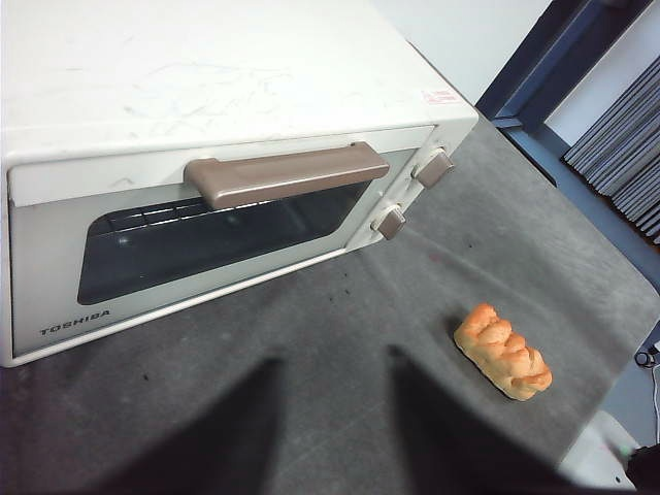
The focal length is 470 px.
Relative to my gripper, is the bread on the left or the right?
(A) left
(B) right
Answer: B
